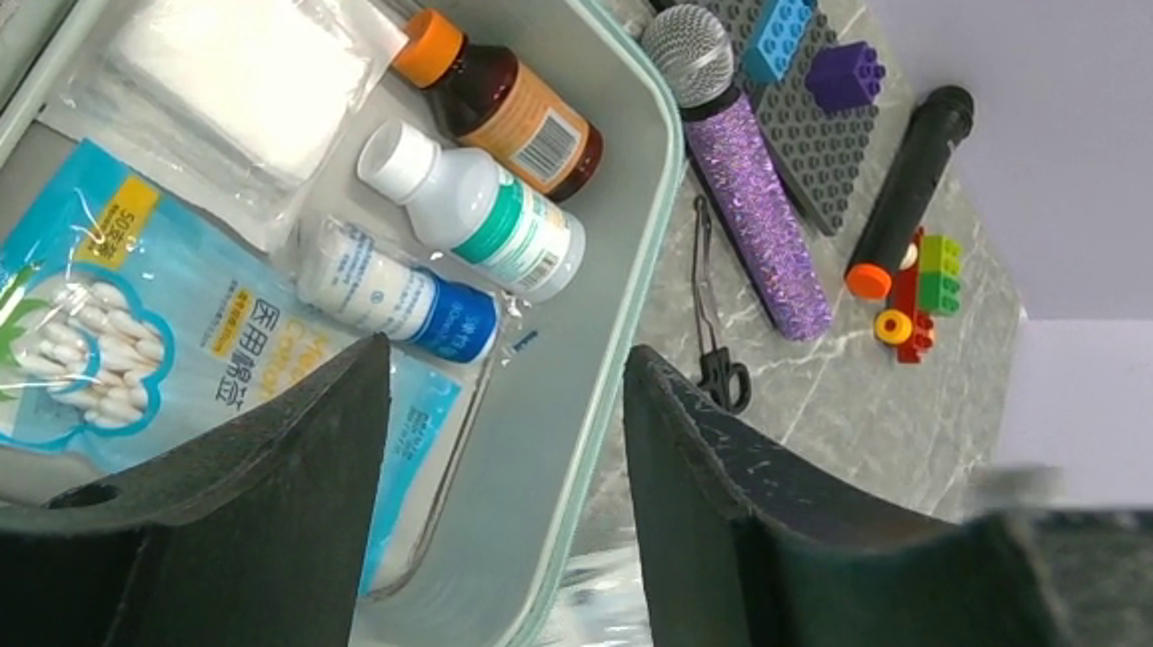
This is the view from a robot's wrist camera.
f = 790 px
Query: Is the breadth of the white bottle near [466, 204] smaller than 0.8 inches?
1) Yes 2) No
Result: 2) No
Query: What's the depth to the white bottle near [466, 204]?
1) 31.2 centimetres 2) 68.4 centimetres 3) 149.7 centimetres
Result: 1) 31.2 centimetres
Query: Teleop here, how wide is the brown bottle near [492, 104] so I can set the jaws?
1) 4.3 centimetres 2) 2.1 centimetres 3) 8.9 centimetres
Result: 1) 4.3 centimetres
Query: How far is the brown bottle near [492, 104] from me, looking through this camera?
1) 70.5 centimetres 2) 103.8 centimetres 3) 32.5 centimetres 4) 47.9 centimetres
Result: 3) 32.5 centimetres
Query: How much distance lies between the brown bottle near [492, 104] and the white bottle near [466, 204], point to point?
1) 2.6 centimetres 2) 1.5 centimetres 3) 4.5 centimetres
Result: 3) 4.5 centimetres
